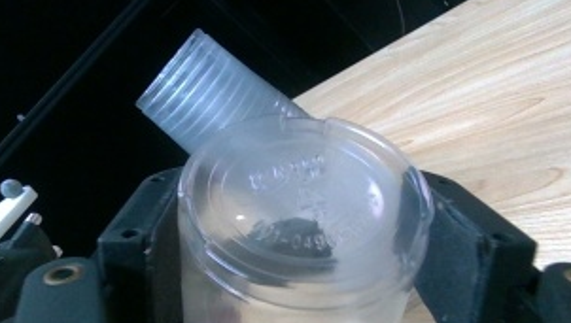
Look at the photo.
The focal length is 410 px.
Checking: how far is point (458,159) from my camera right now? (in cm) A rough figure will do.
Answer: 29 cm.
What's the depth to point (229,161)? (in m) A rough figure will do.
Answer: 0.09 m.
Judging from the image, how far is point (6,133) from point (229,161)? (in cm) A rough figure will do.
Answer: The distance is about 121 cm.
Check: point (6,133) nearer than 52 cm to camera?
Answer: No
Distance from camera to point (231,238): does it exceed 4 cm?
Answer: Yes
